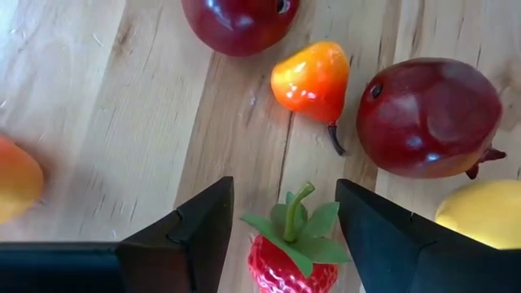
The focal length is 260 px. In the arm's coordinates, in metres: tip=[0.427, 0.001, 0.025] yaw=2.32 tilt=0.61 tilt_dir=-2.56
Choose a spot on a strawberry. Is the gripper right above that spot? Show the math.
Strawberry: pixel (291, 249)
Spot straight below the gripper: (285, 194)
Gap right in the image ≈ -0.002 m
Gap up in the image ≈ -0.018 m
Image right, in the arm's axes = (cos(yaw), sin(yaw)) = (cos(2.32), sin(2.32)) = (-0.681, 0.732)
Image up, in the arm's axes = (-sin(yaw), cos(yaw)) = (-0.732, -0.681)
Move = gap right * image right + gap up * image up = -0.002 * (-0.681, 0.732) + (-0.018) * (-0.732, -0.681) = (0.015, 0.011) m
New position = tip + move = (0.427, 0.001) + (0.015, 0.011) = (0.442, 0.012) m
Length of the move = sqrt(0.015^2 + 0.011^2) = 0.019 m
Lined up (within 0.02 m)? 0.019 < 0.02, so yes
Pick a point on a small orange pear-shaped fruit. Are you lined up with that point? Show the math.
Small orange pear-shaped fruit: pixel (313, 80)
Spot straight below the gripper: (285, 194)
Gap right in the image ≈ 0.006 m
Gap up in the image ≈ 0.041 m
Image right, in the arm's axes = (cos(yaw), sin(yaw)) = (cos(2.32), sin(2.32)) = (-0.681, 0.732)
Image up, in the arm's axes = (-sin(yaw), cos(yaw)) = (-0.732, -0.681)
Move = gap right * image right + gap up * image up = 0.006 * (-0.681, 0.732) + 0.041 * (-0.732, -0.681) = (-0.034, -0.024) m
New position = tip + move = (0.427, 0.001) + (-0.034, -0.024) = (0.393, -0.023) m
Length of the move = sqrt((-0.034)^2 + (-0.024)^2) = 0.042 m
Lined up (within 0.02 m)? 0.042 >= 0.02, so no
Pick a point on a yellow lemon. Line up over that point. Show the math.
Yellow lemon: pixel (483, 213)
Spot straight below the gripper: (285, 194)
Gap right in the image ≈ 0.066 m
Gap up in the image ≈ -0.008 m
Image right, in the arm's axes = (cos(yaw), sin(yaw)) = (cos(2.32), sin(2.32)) = (-0.681, 0.732)
Image up, in the arm's axes = (-sin(yaw), cos(yaw)) = (-0.732, -0.681)
Move = gap right * image right + gap up * image up = 0.066 * (-0.681, 0.732) + (-0.008) * (-0.732, -0.681) = (-0.039, 0.054) m
New position = tip + move = (0.427, 0.001) + (-0.039, 0.054) = (0.388, 0.055) m
Length of the move = sqrt((-0.039)^2 + 0.054^2) = 0.067 m
Lined up before the move (within 0.02 m)? 0.067 >= 0.02, so no
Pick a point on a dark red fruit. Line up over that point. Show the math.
Dark red fruit: pixel (427, 115)
Spot straight below the gripper: (285, 194)
Gap right in the image ≈ 0.041 m
Gap up in the image ≈ 0.023 m
Image right, in the arm's axes = (cos(yaw), sin(yaw)) = (cos(2.32), sin(2.32)) = (-0.681, 0.732)
Image up, in the arm's axes = (-sin(yaw), cos(yaw)) = (-0.732, -0.681)
Move = gap right * image right + gap up * image up = 0.041 * (-0.681, 0.732) + 0.023 * (-0.732, -0.681) = (-0.045, 0.014) m
New position = tip + move = (0.427, 0.001) + (-0.045, 0.014) = (0.382, 0.015) m
Length of the move = sqrt((-0.045)^2 + 0.014^2) = 0.047 m
Lined up before the move (within 0.02 m)? 0.047 >= 0.02, so no
